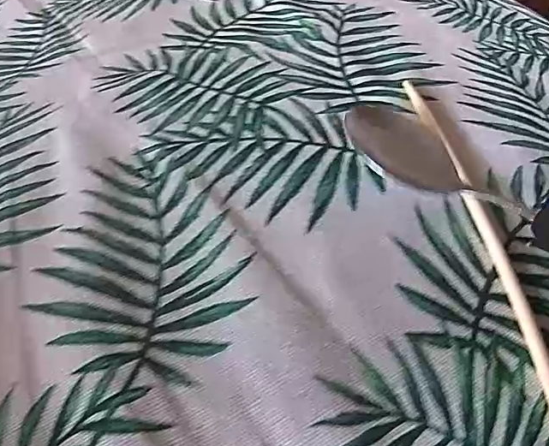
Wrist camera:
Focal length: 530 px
* **the spot at pixel (494, 177) camera depth:** 0.212 m
* **the spot at pixel (310, 192) z distance from camera:** 0.202 m
* **3D dist the spot at pixel (20, 58) to the spot at pixel (494, 177):** 0.272 m
* **Distance (the spot at pixel (472, 240), the spot at pixel (404, 104)):** 0.086 m
